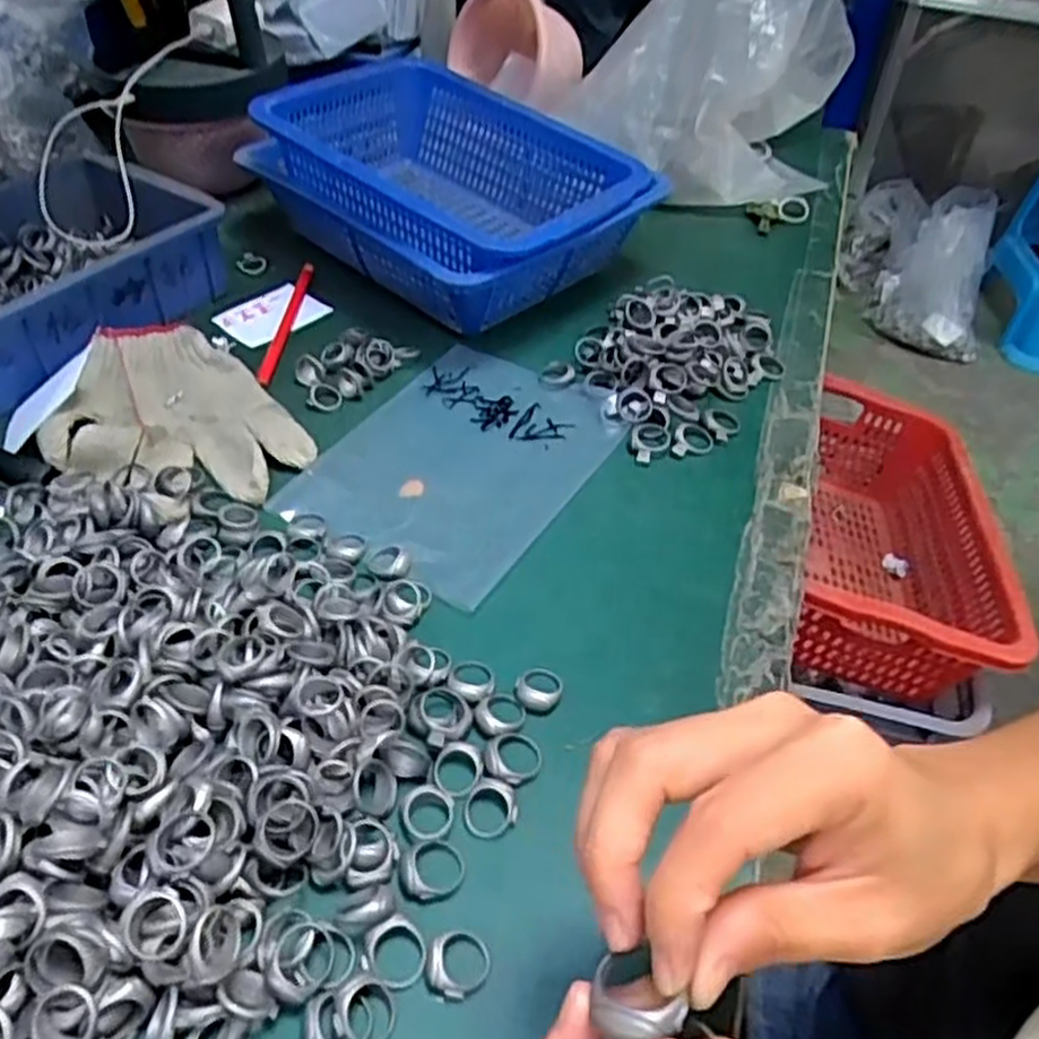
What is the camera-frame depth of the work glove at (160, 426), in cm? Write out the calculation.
Edge pixels: (51, 415), (315, 460)
Actual size parallel to the image plane ≈ 17.0 cm
Size in the image = √((315 - 51)² + (460 - 415)²) = 268 px
Focal length ≈ 860 px
Distance from the camera = focal length · actual size / size in the image = 860 · 17.0 / 268 = 54.6 cm
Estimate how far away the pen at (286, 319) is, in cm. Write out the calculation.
Edge pixels: (311, 264), (261, 385)
Actual size parallel to the image plane ≈ 10.0 cm
Size in the image = √((311 - 261)² + (385 - 264)²) = 131 px
Distance from the camera = focal length · actual size / size in the image = 860 · 10.0 / 131 = 65.6 cm
